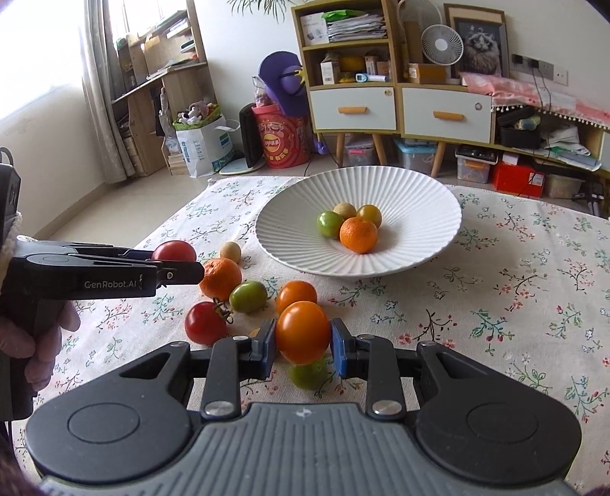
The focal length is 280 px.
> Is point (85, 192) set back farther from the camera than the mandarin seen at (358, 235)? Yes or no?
yes
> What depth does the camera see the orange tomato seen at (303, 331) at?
about 5.0 in
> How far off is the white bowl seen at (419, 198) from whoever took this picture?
about 11.5 in
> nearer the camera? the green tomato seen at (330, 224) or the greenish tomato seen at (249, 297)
the greenish tomato
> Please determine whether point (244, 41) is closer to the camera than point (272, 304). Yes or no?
no
